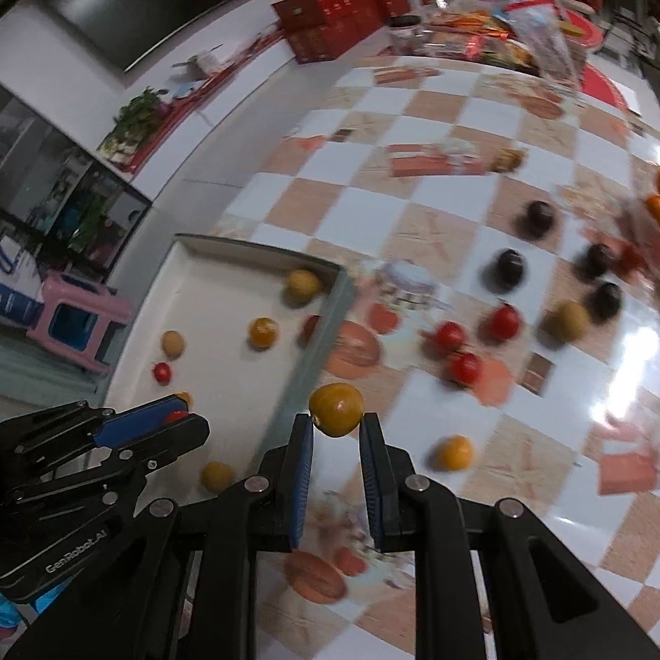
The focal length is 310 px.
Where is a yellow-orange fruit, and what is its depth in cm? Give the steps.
Pixel: (336, 402)
Edges: (328, 384), (348, 433)
Span in pixels = sqrt((348 - 328)^2 + (433 - 384)^2) = 53 px
Physical span ≈ 2.1 cm
Distance from the camera = focal length * physical span / span in pixels = 310 * 2.1 / 53 = 12.3 cm
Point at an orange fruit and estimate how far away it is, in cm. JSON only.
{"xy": [453, 452], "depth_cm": 16.6}
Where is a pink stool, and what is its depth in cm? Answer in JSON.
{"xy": [82, 318], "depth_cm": 114.6}
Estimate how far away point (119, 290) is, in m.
1.339
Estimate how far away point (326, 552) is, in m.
0.188
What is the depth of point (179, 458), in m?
0.244
